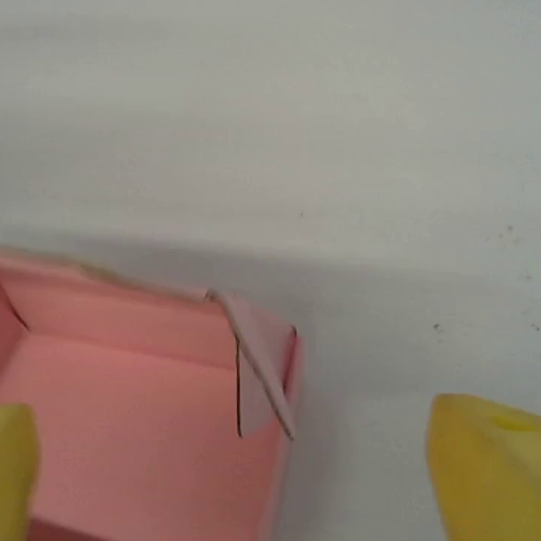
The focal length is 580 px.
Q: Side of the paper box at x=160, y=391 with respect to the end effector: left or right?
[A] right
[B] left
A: [B]
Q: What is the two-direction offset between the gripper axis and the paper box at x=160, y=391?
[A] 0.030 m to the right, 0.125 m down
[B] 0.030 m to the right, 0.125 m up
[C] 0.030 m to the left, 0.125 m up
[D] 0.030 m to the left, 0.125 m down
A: [D]
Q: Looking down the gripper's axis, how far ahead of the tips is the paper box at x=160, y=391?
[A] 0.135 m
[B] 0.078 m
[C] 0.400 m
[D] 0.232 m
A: [A]
